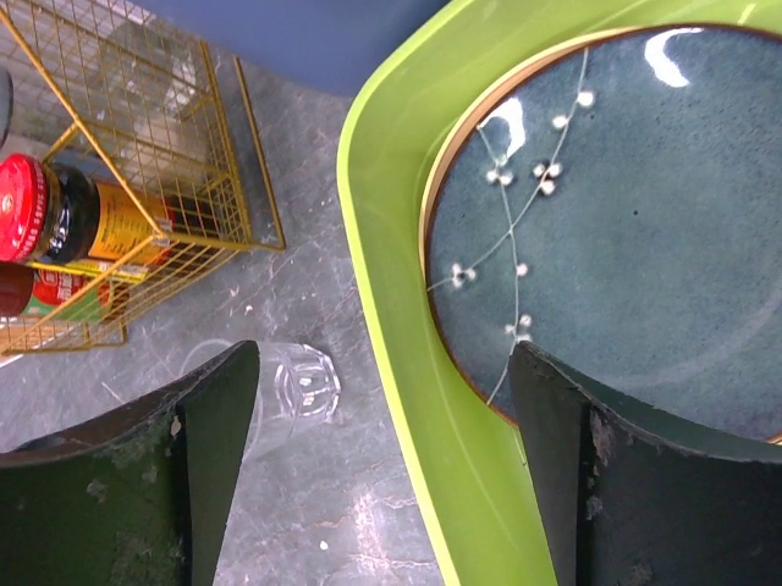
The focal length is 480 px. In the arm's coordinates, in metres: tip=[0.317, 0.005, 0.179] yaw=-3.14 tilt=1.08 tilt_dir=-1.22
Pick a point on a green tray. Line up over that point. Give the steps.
Green tray: pixel (462, 452)
Spot straight below the gripper: (521, 344)
Error right in the image ≈ -0.028 m
Error up in the image ≈ -0.058 m
Image right, in the arm's axes = (cos(yaw), sin(yaw)) = (cos(-3.14), sin(-3.14)) = (-1.000, -0.002)
Image up, in the arm's axes = (-sin(yaw), cos(yaw)) = (0.002, -1.000)
Move = error right * image right + error up * image up = -0.028 * (-1.000, -0.002) + (-0.058) * (0.002, -1.000) = (0.028, 0.058) m
New position = tip + move = (0.317, 0.005) + (0.028, 0.058) = (0.345, 0.063) m
Length of the move = sqrt(0.028^2 + 0.058^2) = 0.064 m
Lined up before the move (within 0.02 m)? 0.064 >= 0.02, so no
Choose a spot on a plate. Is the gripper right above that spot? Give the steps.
Plate: pixel (601, 210)
Spot straight below the gripper: (521, 344)
Error right in the image ≈ 0.047 m
Error up in the image ≈ 0.070 m
Image right, in the arm's axes = (cos(yaw), sin(yaw)) = (cos(-3.14), sin(-3.14)) = (-1.000, -0.002)
Image up, in the arm's axes = (-sin(yaw), cos(yaw)) = (0.002, -1.000)
Move = error right * image right + error up * image up = 0.047 * (-1.000, -0.002) + 0.070 * (0.002, -1.000) = (-0.047, -0.070) m
New position = tip + move = (0.317, 0.005) + (-0.047, -0.070) = (0.270, -0.065) m
Length of the move = sqrt((-0.047)^2 + (-0.070)^2) = 0.084 m
Lined up (within 0.02 m)? 0.084 >= 0.02, so no
